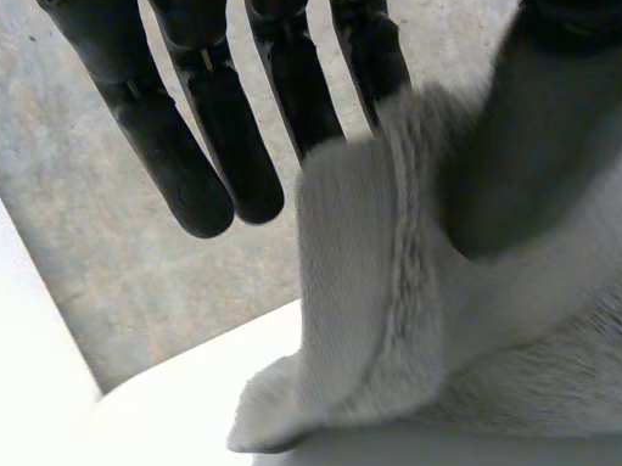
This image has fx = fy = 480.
the depth at point x=1, y=280, in centimeters? Just the number.
Answer:
56.3
I want to know how far point x=115, y=133 is from the camera. (Unit: centimeters) Just the number.
Answer:
66.7
Find which of point x=216, y=364 and point x=275, y=140 lies farther from the camera.
Answer:
point x=275, y=140
distance from camera to point x=436, y=22, in centimeters? Just the number.
Answer:
71.4
Is point x=62, y=93 less than 40 centimeters out from the lens? True or false?
Answer:
false
Not the pixel distance, the real one: how far is point x=275, y=140 from point x=216, y=364, in centimeters? Just the number.
Answer:
31.9
Camera-to-point x=40, y=235 range, in centimeters? Just the number.
Answer:
66.3
